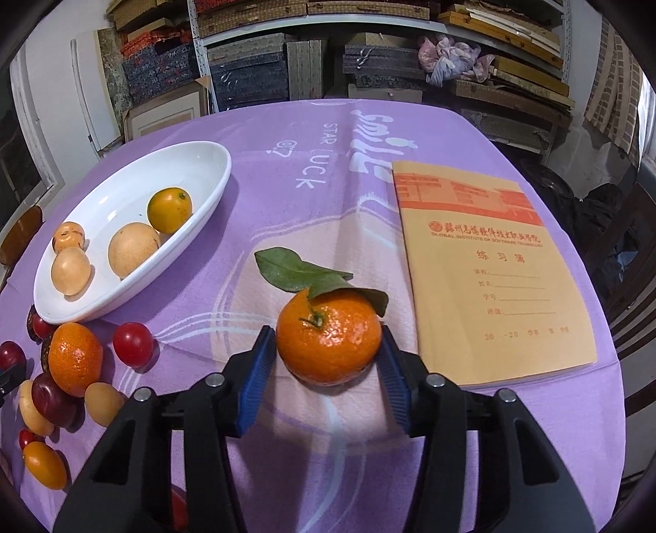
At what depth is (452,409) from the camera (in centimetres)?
5.9

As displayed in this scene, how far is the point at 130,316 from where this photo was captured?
140mm

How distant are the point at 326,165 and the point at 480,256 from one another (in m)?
0.176

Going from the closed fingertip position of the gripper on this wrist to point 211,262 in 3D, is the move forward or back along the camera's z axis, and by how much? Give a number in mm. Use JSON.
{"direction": "forward", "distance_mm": 40}

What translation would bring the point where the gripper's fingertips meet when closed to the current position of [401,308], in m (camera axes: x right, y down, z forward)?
(0.042, -0.015, 0.007)

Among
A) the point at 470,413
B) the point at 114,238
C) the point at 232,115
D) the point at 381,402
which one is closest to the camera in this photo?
the point at 470,413

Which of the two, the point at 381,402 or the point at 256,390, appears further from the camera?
the point at 381,402

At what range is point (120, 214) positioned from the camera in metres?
0.220

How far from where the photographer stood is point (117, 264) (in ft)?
0.443

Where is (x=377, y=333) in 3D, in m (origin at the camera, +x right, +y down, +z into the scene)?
(0.023, 0.027, 0.104)

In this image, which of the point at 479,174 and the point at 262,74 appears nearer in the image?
the point at 479,174

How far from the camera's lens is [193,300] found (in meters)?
0.148

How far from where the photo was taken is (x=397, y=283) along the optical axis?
0.483ft

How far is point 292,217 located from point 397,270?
3.61 inches

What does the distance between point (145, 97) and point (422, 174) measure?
171.3cm

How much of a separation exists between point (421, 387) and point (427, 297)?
71 millimetres

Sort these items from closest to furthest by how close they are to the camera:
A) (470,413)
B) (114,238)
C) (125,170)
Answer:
(470,413), (114,238), (125,170)

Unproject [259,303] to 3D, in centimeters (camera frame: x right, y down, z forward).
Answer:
(-3.8, 1.9, 14.2)

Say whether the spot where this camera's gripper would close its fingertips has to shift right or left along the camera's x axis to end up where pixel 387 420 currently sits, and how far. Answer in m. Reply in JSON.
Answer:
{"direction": "right", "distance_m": 0.028}

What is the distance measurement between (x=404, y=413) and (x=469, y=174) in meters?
0.240

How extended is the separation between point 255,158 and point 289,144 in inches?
1.93

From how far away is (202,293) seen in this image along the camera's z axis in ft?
0.499

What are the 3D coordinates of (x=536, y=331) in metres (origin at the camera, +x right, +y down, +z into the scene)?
(0.128, 0.037, 0.108)

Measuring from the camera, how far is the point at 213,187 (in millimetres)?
202

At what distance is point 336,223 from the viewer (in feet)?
0.608

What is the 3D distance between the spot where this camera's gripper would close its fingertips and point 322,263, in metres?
0.051

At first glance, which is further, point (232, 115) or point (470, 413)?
point (232, 115)
